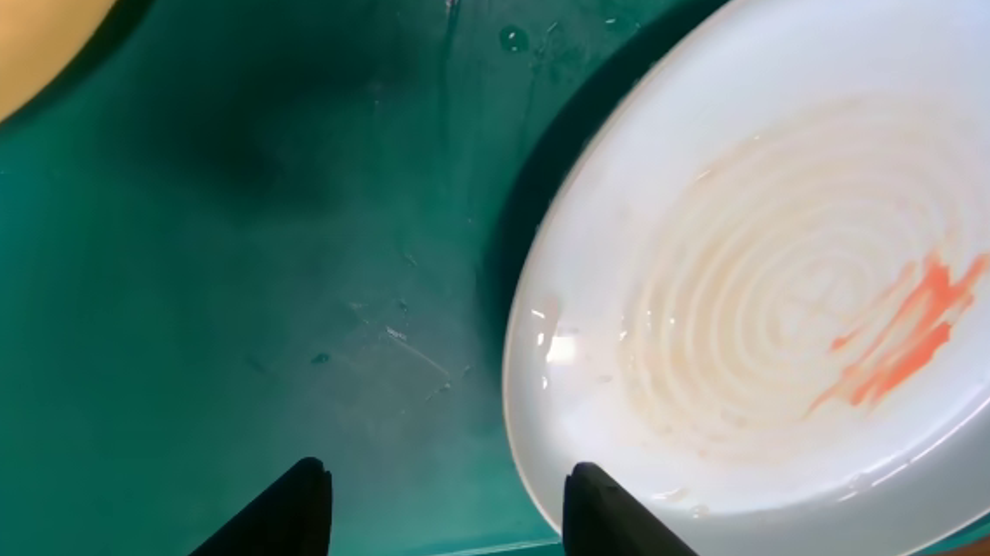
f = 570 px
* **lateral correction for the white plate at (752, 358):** Right.
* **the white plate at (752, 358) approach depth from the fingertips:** 0.064 meters.
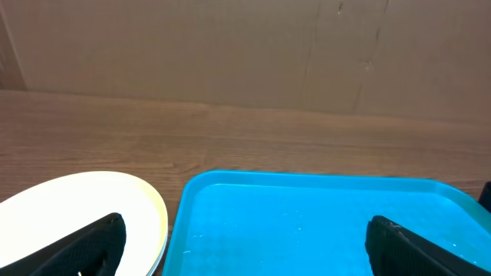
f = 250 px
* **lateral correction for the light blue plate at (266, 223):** Right.
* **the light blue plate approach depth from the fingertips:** 0.157 meters.
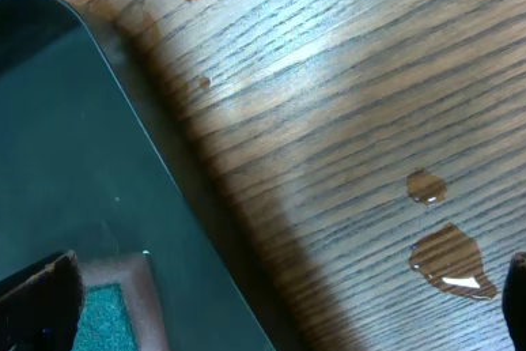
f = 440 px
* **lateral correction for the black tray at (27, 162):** Left.
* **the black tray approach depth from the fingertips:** 0.091 meters.
